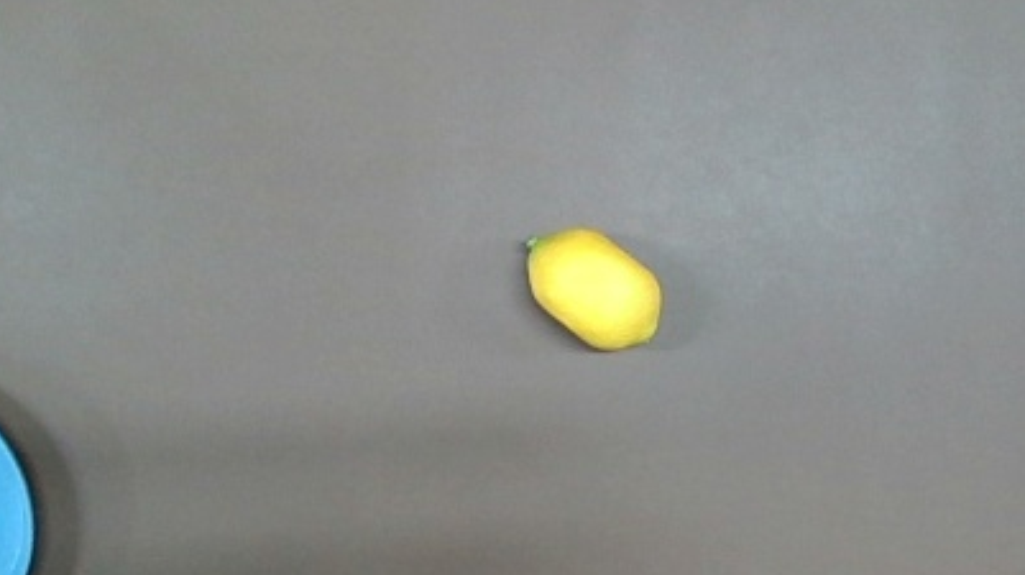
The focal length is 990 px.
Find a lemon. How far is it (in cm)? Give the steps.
Position in the image: (586, 279)
Opposite edges: (533, 241), (652, 333)
Size in the image = √((652 - 533)² + (333 - 241)²) = 150 px
Actual size ≈ 9.0 cm
Distance = focal length × actual size / size in the image = 990 × 9.0 / 150 = 59.4 cm
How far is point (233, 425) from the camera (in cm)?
63.1
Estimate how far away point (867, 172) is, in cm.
62.0
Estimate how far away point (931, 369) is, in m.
0.633
